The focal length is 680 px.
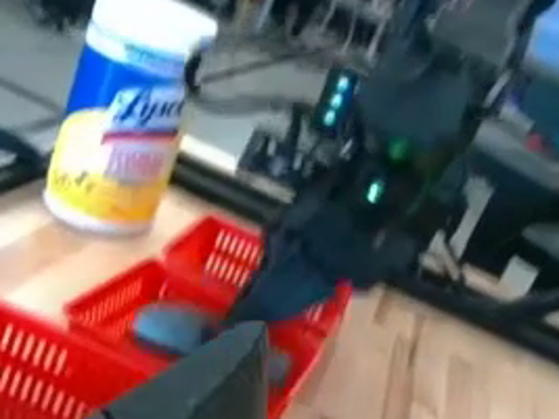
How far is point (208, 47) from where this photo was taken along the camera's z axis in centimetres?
60.2

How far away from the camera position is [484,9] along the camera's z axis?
36.7 cm

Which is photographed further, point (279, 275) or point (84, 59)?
point (84, 59)

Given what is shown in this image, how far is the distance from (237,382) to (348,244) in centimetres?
31.7

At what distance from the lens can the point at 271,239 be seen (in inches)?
16.80

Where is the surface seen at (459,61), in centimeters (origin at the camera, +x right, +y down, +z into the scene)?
(10.0, -8.2, 36.9)

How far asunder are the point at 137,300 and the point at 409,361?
9.40 inches

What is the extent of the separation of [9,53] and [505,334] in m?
2.733

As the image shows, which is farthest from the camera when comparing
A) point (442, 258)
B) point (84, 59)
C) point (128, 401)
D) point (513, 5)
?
point (442, 258)

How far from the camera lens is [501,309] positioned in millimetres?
685

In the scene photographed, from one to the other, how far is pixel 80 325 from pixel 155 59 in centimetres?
23.6

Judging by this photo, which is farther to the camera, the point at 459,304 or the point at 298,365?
the point at 459,304

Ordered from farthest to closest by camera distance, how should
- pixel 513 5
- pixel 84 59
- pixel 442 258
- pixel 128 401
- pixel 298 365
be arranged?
pixel 442 258
pixel 84 59
pixel 298 365
pixel 513 5
pixel 128 401

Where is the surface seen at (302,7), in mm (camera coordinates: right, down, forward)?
(138, -1111, 3793)

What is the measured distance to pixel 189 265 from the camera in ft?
1.895

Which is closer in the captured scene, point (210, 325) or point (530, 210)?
point (210, 325)

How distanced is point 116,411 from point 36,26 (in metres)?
3.547

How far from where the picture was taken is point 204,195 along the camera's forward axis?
0.748 m

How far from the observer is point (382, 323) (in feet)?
2.047

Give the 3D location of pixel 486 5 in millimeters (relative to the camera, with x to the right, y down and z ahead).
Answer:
(115, -113, 367)

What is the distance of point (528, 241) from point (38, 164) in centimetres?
60.1

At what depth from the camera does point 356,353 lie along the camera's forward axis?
22.43 inches

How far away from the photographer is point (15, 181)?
63.6 centimetres
